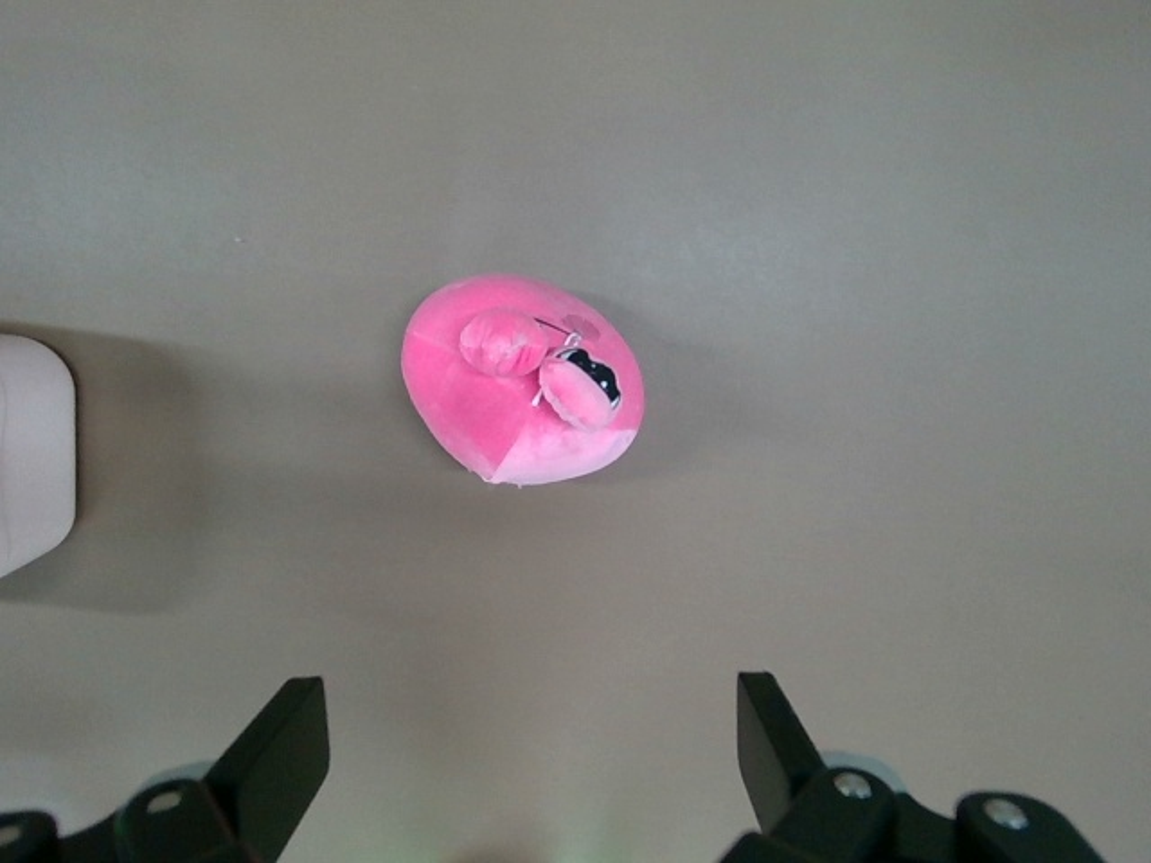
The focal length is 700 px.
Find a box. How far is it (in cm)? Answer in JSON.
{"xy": [33, 448], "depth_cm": 54.4}
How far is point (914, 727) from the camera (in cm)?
65.2
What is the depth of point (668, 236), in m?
0.578
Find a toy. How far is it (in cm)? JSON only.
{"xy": [522, 383], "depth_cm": 44.9}
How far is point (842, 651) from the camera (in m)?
0.641
